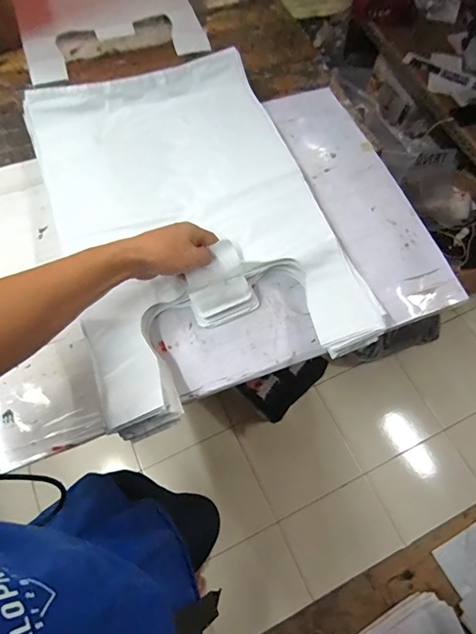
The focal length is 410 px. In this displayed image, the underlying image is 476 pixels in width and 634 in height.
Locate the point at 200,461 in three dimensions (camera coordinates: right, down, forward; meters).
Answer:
(-0.114, 0.445, 1.249)

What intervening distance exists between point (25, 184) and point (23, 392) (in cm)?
33.6

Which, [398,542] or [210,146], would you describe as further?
[398,542]

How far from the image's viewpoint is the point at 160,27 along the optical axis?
822 millimetres

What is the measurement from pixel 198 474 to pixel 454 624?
755 mm

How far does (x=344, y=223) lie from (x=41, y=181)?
0.482 metres

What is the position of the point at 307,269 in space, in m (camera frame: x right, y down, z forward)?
(0.093, -0.063, 0.539)

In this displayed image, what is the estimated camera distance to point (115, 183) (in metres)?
0.613

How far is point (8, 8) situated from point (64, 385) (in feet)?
2.325

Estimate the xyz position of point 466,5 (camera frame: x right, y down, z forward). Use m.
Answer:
(0.915, -1.248, 1.621)

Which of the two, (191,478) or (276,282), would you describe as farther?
(191,478)

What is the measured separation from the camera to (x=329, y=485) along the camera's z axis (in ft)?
4.074

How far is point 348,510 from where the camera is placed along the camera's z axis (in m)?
1.213

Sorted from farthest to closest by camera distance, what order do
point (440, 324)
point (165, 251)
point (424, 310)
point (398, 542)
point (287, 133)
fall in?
point (440, 324), point (398, 542), point (287, 133), point (424, 310), point (165, 251)

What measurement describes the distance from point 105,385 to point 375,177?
52.2 cm

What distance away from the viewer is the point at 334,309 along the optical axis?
50.5 centimetres

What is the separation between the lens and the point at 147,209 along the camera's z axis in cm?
59.2

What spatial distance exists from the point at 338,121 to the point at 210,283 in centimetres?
41.7

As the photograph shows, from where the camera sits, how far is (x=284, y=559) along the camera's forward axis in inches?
45.76

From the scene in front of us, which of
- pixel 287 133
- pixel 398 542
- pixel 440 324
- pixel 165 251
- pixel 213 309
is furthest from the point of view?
pixel 440 324

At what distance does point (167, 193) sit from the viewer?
0.598 m

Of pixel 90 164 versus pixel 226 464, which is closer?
pixel 90 164

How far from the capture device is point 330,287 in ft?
1.710
